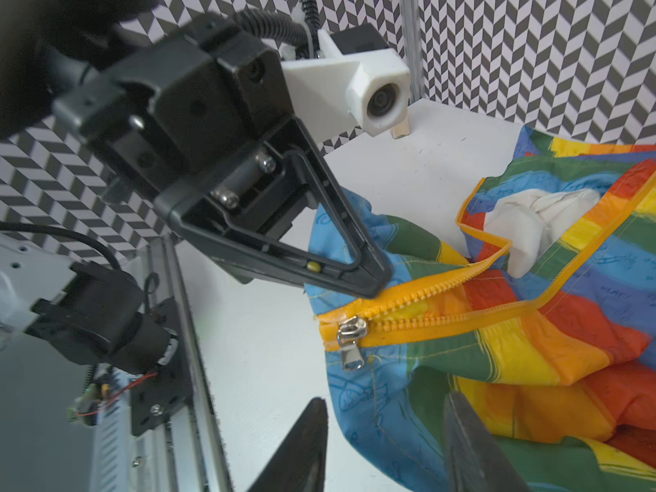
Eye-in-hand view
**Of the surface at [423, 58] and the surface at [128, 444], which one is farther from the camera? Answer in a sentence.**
Depth comparison of the surface at [128, 444] and the surface at [423, 58]: the farther is the surface at [423, 58].

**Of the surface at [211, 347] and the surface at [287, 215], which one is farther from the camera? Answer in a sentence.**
Depth comparison of the surface at [287, 215] and the surface at [211, 347]: the farther is the surface at [211, 347].

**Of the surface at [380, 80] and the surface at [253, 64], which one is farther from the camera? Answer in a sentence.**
Depth comparison of the surface at [253, 64] and the surface at [380, 80]: the farther is the surface at [380, 80].

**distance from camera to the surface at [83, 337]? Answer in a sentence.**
In this image, the depth of the surface at [83, 337] is roughly 34.4 centimetres.

